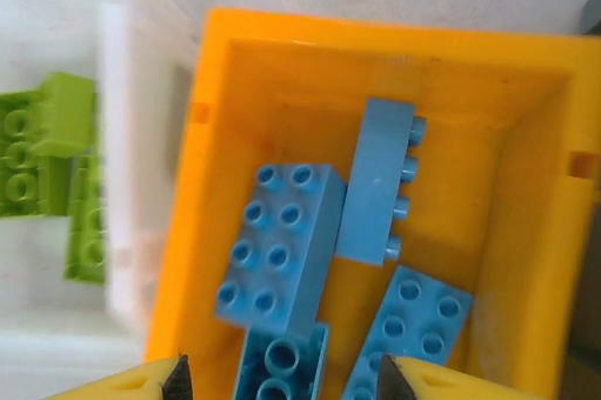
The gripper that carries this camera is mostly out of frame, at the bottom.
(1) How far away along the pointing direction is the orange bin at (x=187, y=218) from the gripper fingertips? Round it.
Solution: 6 centimetres
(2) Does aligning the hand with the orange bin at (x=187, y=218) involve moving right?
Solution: No
